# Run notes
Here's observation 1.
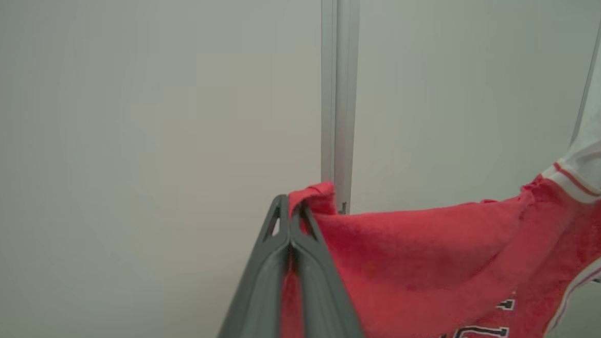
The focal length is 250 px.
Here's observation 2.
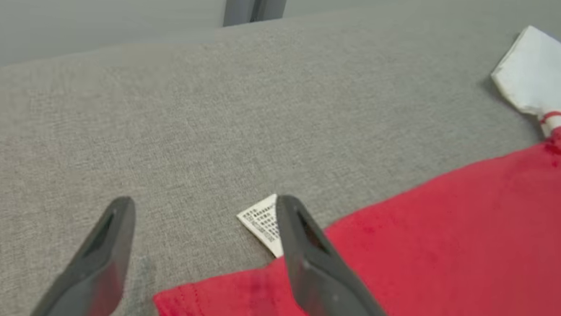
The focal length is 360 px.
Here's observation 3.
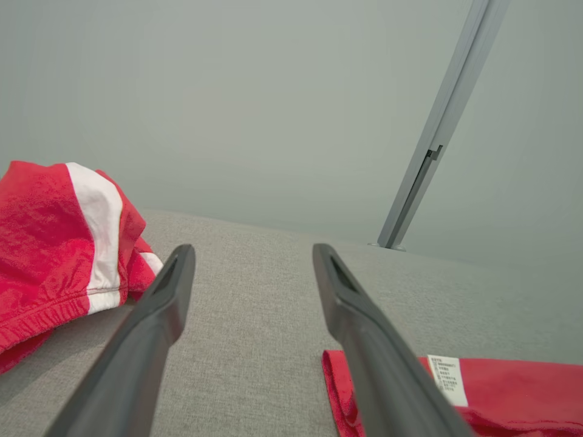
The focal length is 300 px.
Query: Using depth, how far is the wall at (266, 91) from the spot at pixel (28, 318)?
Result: Close to 551 mm.
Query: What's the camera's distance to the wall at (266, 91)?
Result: Around 601 mm.
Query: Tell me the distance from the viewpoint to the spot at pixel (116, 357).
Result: The depth is 59 mm.
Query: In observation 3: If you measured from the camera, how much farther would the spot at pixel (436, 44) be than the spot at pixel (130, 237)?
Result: The spot at pixel (436, 44) is farther by 368 mm.
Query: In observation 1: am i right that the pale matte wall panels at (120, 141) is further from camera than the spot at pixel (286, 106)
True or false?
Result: false
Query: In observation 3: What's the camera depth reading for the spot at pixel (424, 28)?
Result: Maybe 587 mm.
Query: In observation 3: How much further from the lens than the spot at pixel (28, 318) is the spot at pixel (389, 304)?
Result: I'd say 165 mm.
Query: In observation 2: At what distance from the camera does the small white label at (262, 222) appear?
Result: I'd estimate 181 mm.
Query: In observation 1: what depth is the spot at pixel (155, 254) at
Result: 293 mm, roughly.
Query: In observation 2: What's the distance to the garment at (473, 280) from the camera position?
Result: The garment at (473, 280) sits about 193 mm away.
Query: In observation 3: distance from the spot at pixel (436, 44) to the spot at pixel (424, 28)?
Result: Around 41 mm.
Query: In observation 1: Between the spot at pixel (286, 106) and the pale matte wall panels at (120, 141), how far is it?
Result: approx 199 mm
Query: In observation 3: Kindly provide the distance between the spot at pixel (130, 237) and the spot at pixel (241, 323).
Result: Somewhere around 120 mm.
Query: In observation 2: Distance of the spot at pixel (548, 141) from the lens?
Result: It's 265 mm away.
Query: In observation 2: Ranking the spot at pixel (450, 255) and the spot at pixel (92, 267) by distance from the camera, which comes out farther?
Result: The farther one is the spot at pixel (450, 255).
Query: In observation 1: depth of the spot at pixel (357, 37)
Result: The depth is 386 mm.
